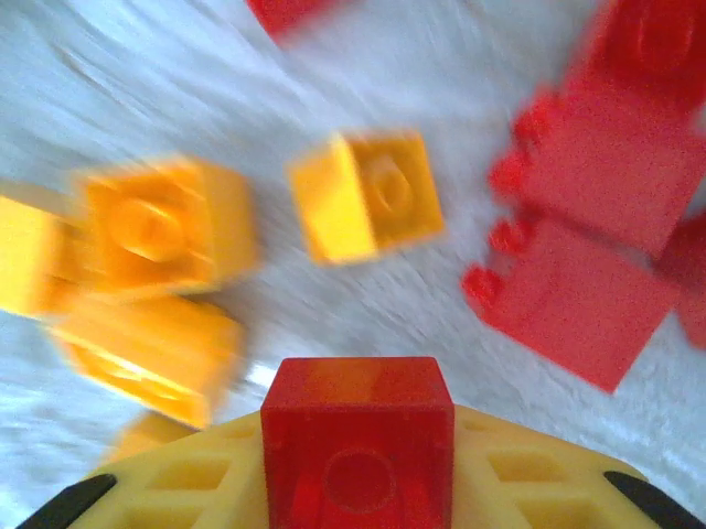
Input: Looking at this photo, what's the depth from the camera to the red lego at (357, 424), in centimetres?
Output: around 6.8 centimetres
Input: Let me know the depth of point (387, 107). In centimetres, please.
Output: around 13.7 centimetres
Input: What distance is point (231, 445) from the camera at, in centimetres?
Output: around 7.3 centimetres
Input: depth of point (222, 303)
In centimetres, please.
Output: around 14.9 centimetres
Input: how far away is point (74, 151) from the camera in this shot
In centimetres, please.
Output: around 14.9 centimetres
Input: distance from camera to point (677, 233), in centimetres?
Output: around 12.6 centimetres
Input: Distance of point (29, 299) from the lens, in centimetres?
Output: around 12.1 centimetres
